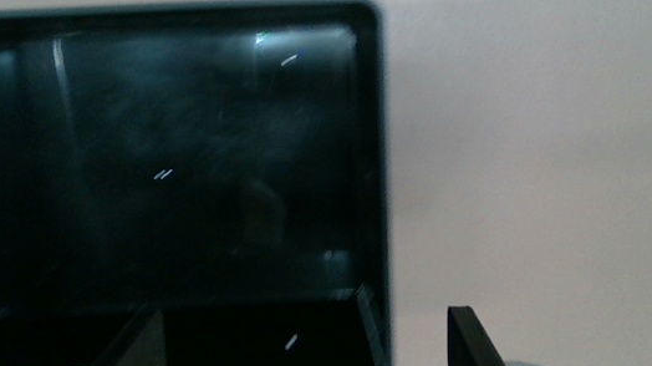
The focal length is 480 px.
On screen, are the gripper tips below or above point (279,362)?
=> above
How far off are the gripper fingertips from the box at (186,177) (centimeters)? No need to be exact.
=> 24
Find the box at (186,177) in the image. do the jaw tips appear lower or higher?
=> lower
